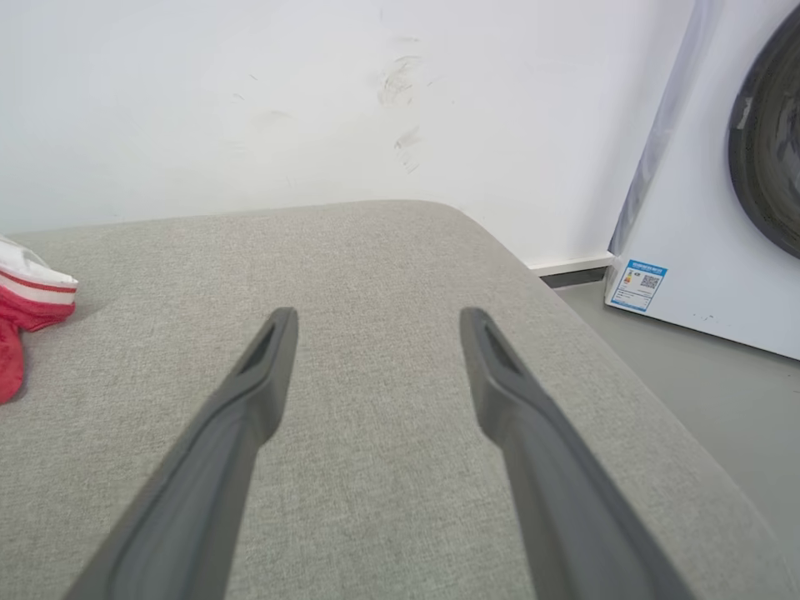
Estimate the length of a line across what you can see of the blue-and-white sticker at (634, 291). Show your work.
Physical span ≈ 10.0 cm
Edge pixels: (627, 307), (648, 264)
Span in the image = √((648 − 627)² + (307 − 264)²) = 48 px
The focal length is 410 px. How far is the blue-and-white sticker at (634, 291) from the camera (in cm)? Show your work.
Depth = focal length × physical span ÷ span in the image = 410 × 10.0 ÷ 48 = 85.4 cm
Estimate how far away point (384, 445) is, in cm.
22.6
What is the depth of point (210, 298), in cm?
31.9
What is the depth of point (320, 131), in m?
0.65
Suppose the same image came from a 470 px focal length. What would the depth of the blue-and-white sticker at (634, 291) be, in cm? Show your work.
Depth = focal length × physical span ÷ span in the image = 470 × 10.0 ÷ 48 = 97.9 cm
